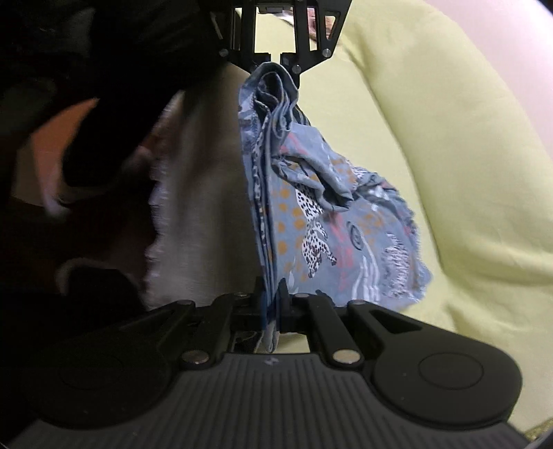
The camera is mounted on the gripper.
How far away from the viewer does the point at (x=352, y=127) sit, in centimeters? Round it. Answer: About 55 centimeters from the camera.
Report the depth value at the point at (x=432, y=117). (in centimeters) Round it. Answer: I'd say 61 centimeters.
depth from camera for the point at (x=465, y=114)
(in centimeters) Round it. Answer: It's about 53 centimeters away.
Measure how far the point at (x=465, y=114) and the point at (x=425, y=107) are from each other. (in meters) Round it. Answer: The distance is about 0.13 meters.
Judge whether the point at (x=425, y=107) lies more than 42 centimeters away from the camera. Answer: Yep
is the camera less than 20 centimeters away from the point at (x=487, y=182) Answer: Nope
